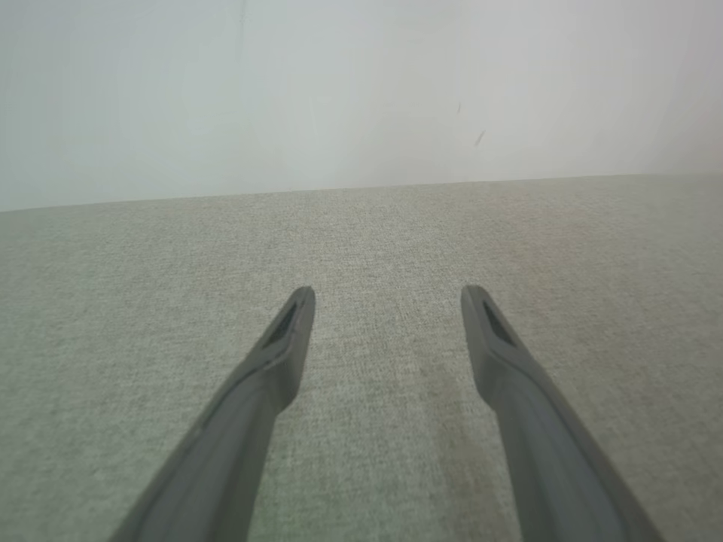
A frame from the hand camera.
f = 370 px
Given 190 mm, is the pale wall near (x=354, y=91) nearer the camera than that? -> no
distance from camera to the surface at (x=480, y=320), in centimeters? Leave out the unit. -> 9.0
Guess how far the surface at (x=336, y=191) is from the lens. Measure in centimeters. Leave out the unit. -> 30.3
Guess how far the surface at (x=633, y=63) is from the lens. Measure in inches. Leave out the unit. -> 17.9
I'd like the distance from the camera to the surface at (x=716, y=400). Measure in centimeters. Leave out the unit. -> 11.9
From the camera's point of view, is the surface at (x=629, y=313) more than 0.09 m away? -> yes
